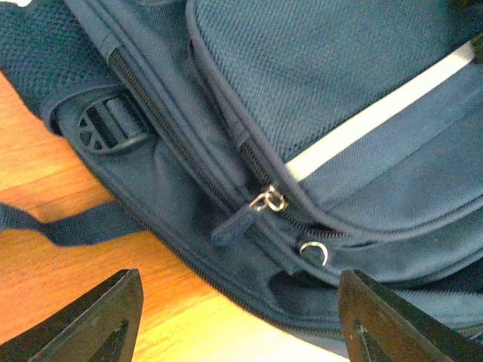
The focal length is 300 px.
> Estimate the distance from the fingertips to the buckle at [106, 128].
Around 5.0 in
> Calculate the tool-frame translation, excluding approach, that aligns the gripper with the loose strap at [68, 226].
4.2 in to the left / 1.1 in down
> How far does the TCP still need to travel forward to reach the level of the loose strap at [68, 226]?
Around 3.1 in
